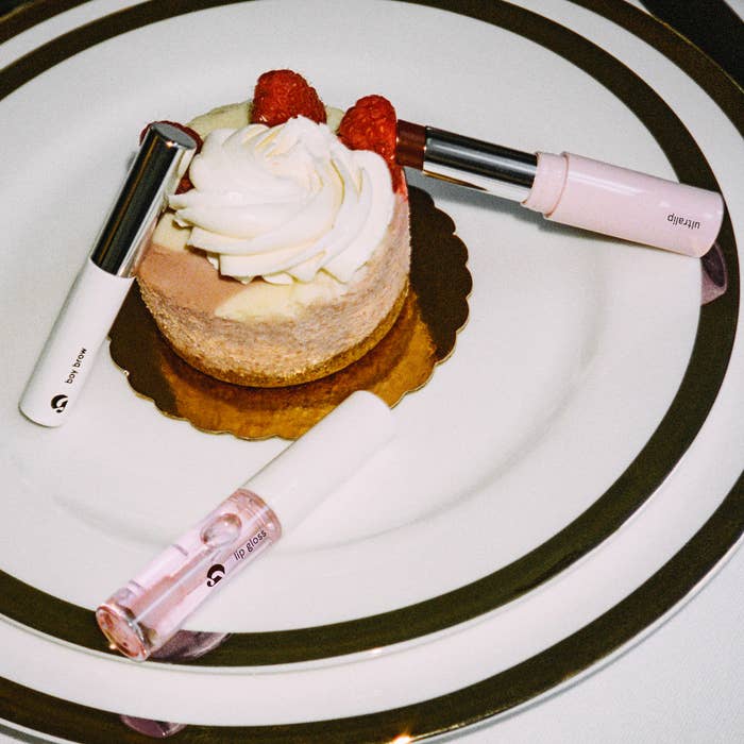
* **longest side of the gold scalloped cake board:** 10 centimeters.
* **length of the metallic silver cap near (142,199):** 4 centimeters.
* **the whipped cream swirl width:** 6 centimeters.
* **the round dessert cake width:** 8 centimeters.
